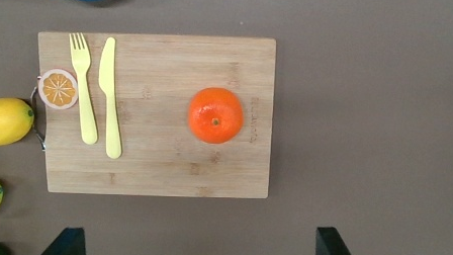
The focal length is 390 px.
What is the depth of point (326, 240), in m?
0.138
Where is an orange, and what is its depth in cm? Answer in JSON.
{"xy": [215, 113], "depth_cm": 49.9}
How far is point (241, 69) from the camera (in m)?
0.548
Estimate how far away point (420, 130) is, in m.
0.582
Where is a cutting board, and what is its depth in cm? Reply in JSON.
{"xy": [161, 69], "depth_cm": 54.7}
